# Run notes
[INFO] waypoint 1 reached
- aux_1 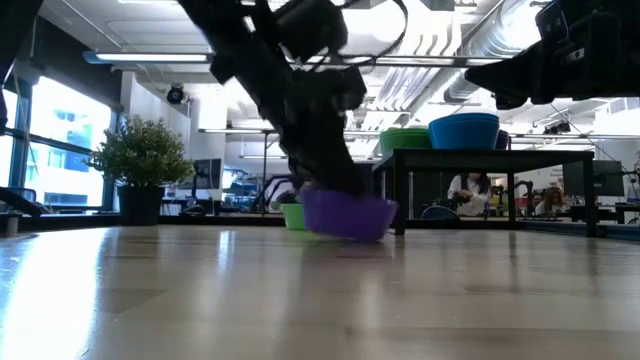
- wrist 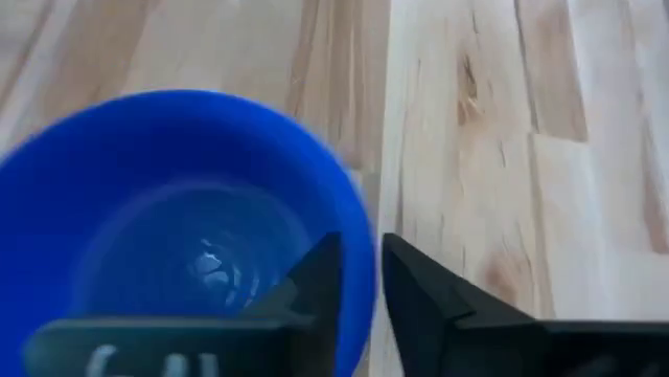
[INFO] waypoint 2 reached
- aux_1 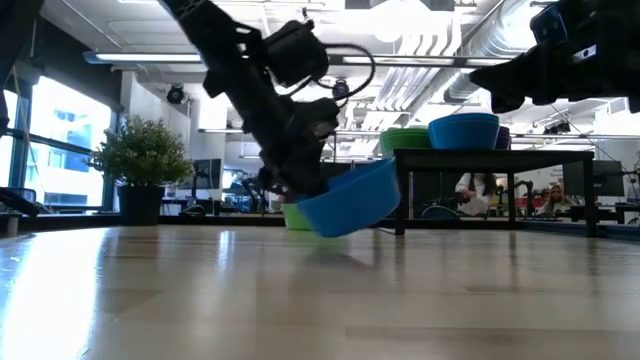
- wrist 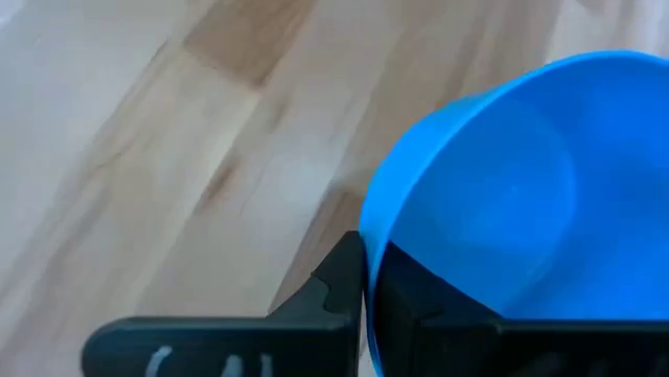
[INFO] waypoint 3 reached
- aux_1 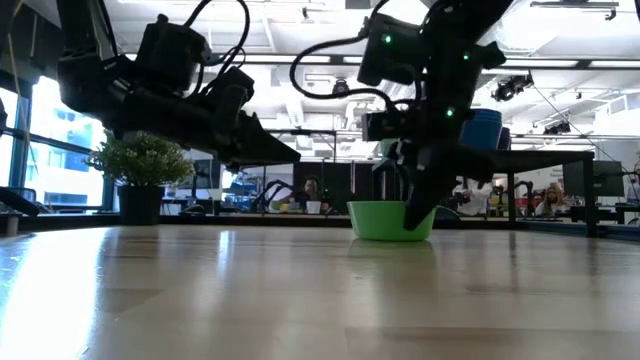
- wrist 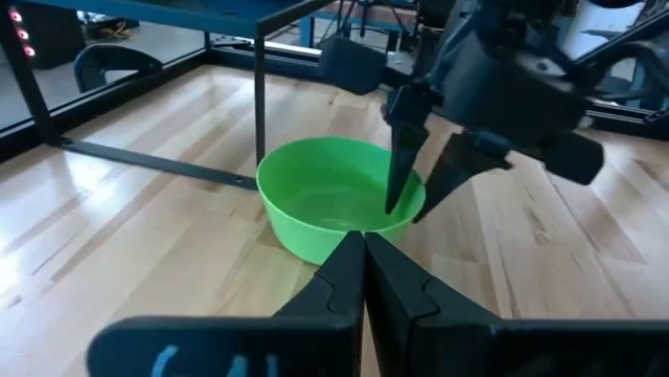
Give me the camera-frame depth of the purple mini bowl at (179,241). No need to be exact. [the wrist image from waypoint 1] 125 mm.
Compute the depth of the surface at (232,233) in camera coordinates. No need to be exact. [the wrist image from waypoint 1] 127 mm from the camera.
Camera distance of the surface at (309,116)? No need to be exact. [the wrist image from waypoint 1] Roughly 155 mm.
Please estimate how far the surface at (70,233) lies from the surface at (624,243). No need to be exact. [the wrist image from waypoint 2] 197 mm
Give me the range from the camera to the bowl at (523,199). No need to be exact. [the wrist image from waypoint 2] 132 mm, roughly.
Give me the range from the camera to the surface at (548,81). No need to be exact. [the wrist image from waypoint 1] Close to 184 mm.
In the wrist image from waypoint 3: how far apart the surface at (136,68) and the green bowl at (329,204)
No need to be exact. I'd say 348 mm.
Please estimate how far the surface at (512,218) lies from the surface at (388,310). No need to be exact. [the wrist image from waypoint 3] Around 270 mm.
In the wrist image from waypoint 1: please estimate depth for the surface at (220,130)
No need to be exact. That's 111 mm.
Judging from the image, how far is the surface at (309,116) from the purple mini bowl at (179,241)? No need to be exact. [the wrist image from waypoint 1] Around 76 mm, point to point.
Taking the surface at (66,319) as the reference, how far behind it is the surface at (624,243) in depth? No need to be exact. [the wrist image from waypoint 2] by 23 mm
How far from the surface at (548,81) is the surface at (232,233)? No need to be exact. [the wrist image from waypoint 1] The distance is about 182 mm.
